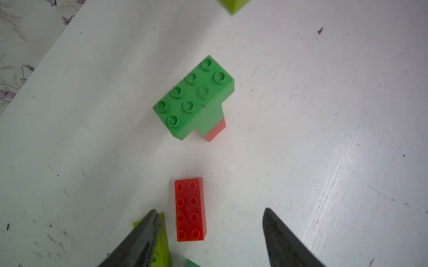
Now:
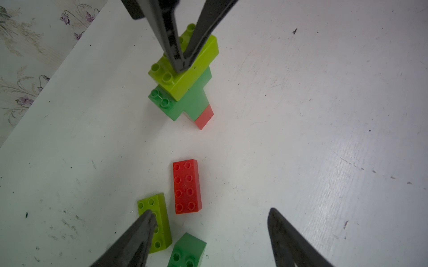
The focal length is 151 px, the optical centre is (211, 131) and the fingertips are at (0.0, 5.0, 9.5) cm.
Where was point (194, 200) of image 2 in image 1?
[198, 228]
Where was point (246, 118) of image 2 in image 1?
[261, 131]
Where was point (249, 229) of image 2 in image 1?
[260, 261]
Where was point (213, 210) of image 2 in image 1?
[219, 236]
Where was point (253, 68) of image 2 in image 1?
[269, 73]
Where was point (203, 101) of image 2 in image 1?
[219, 116]
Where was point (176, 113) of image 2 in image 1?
[185, 132]
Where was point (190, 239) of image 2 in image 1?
[193, 265]
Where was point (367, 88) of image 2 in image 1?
[402, 105]
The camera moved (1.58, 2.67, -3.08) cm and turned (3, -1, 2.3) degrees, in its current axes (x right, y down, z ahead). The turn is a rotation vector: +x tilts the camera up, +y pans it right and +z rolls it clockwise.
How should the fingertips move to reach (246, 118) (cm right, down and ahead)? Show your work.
Same point in image 1: (261, 131)
Lens distortion: small
Corrected for the turn = (261, 131) rotated by (-3, 1, -2.3) degrees = (264, 137)
Shift in y = 137 - 118 = 19 px
Pixels from centre = 137 - 131 = 6 px
Depth = (focal length * move down - pixels from centre * move ahead) / shift = (151 * 2.67 - 6 * (-3.08)) / 19 = (403.17 - (-18.48)) / 19 = 421.65 / 19 = 22.2 cm
Right of the camera = (x - centre x) * depth / focal length = (246 - 211) * 22.2 / 151 = 5.1 cm
Down from the camera = (y - centre y) * depth / focal length = (118 - 131) * 22.2 / 151 = -1.9 cm
Offset = (right, down, depth) - fingertips = (5.1, -1.9, 22.2) - (0.0, 5.0, 9.5) = (5.1, -6.9, 12.7) cm
Between the fingers? no
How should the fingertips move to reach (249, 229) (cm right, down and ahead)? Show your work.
Same point in image 1: (260, 261)
Lens distortion: small
Corrected for the turn = (260, 261) rotated by (-3, 1, -2.3) degrees = (271, 274)
Shift in y = 274 - 229 = 45 px
Pixels from centre = 274 - 131 = 143 px
Depth = (focal length * move down - pixels from centre * move ahead) / shift = (151 * 2.67 - 143 * (-3.08)) / 45 = (403.17 - (-440.44)) / 45 = 843.61 / 45 = 18.7 cm
Right of the camera: about 4.7 cm
Down from the camera: about 11.5 cm
Offset = (right, down, depth) - fingertips = (4.7, 11.5, 18.7) - (0.0, 5.0, 9.5) = (4.7, 6.5, 9.2) cm
Between the fingers? no
